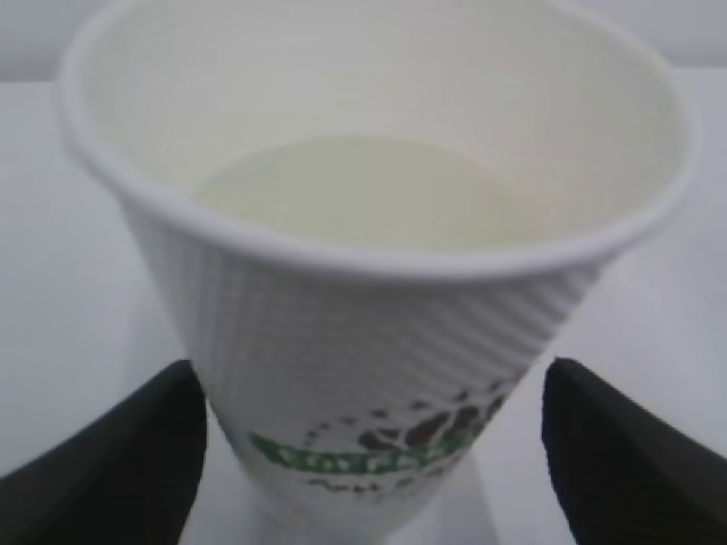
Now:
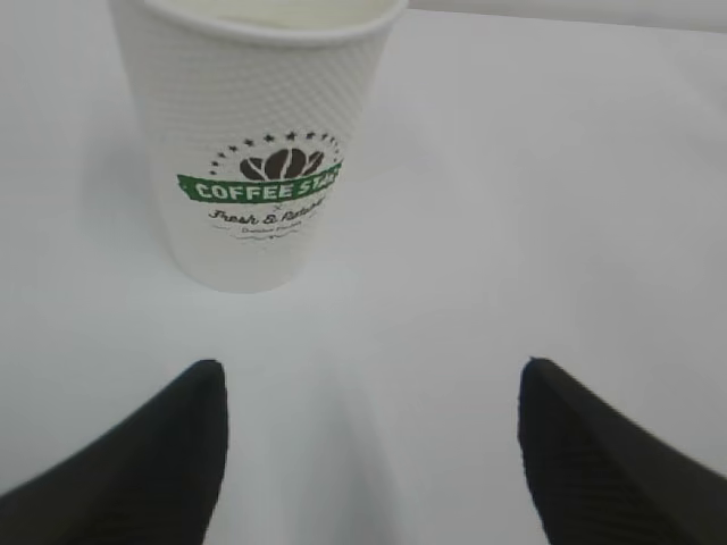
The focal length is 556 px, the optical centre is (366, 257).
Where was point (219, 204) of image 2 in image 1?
[318, 474]
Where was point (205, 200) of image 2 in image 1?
[293, 467]
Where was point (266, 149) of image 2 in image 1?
[411, 418]
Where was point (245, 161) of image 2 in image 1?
[370, 433]
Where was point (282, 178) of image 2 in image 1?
[433, 443]
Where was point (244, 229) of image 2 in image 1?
[359, 497]
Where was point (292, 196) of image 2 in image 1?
[445, 454]
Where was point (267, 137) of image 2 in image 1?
[415, 405]
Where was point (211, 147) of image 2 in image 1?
[312, 417]
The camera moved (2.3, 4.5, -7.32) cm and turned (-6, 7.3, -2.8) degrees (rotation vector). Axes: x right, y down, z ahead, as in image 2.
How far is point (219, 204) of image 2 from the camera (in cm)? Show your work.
In image 1: (318, 474)
Lens distortion: small
Corrected for the turn = (318, 474) rotated by (6, -7.3, 2.8) degrees = (239, 409)
Shift in y = 409 - 204 = 205 px
Pixels from centre = 409 - 257 = 152 px
Depth = (focal length × move down - pixels from centre × move ahead) / shift = (556 × 4.5 - 152 × (-7.32)) / 205 = (2502 - (-1112.64)) / 205 = 3614.64 / 205 = 17.6 cm
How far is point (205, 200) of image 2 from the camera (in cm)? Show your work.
In image 1: (293, 467)
Lens distortion: small
Corrected for the turn = (293, 467) rotated by (6, -7.3, 2.8) degrees = (214, 402)
Shift in y = 402 - 200 = 202 px
Pixels from centre = 402 - 257 = 145 px
Depth = (focal length × move down - pixels from centre × move ahead) / shift = (556 × 4.5 - 145 × (-7.32)) / 202 = (2502 - (-1061.4)) / 202 = 3563.4 / 202 = 17.6 cm
